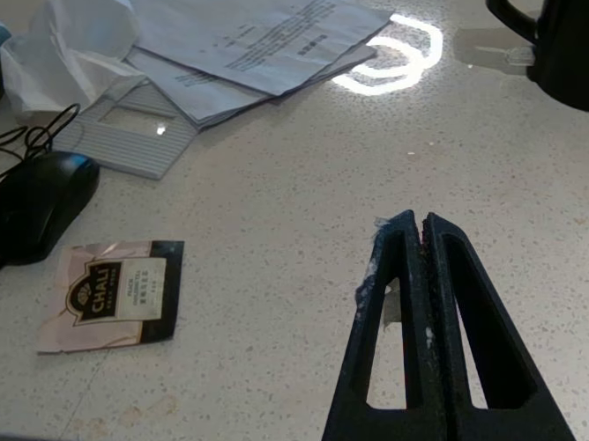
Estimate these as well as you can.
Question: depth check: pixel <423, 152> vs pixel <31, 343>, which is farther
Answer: pixel <423, 152>

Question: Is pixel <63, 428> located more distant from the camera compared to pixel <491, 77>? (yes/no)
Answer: no

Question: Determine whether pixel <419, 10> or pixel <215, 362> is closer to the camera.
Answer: pixel <215, 362>

